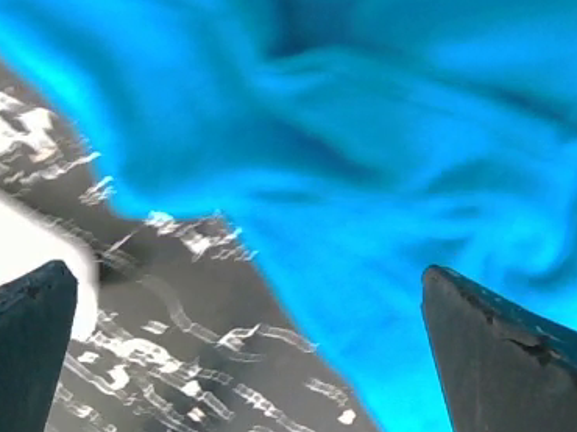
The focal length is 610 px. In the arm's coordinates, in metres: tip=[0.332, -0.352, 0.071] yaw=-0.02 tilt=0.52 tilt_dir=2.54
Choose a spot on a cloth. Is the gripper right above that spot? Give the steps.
Cloth: pixel (398, 44)
Where the gripper would land: (315, 188)
Error right in the picture ≈ 0.018 m
Error up in the picture ≈ 0.047 m
Picture right, in the arm's axes = (cos(yaw), sin(yaw)) = (cos(-0.02), sin(-0.02)) = (1.000, -0.020)
Picture up, in the arm's axes = (-sin(yaw), cos(yaw)) = (0.020, 1.000)
Move = error right · picture right + error up · picture up = 0.018 · (1.000, -0.020) + 0.047 · (0.020, 1.000) = (0.019, 0.047) m
Goal = tip + move = (0.332, -0.352) + (0.019, 0.047) = (0.351, -0.305) m
Length of the move = √(0.019² + 0.047²) = 0.051 m
Lined up (within 0.02 m)? 0.051 ≥ 0.02, so no
